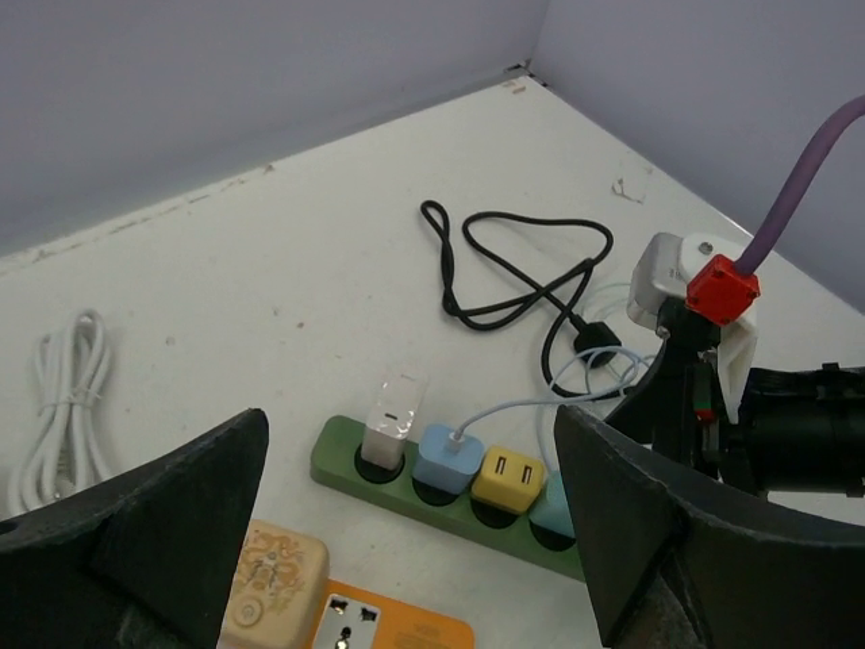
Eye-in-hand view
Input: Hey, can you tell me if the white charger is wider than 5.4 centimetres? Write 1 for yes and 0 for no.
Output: 0
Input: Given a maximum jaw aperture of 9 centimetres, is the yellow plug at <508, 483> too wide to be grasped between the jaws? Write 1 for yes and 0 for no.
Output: 0
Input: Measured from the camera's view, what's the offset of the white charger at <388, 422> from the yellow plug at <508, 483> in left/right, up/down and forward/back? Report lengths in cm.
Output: left by 7.8, up by 3.9 and back by 0.0
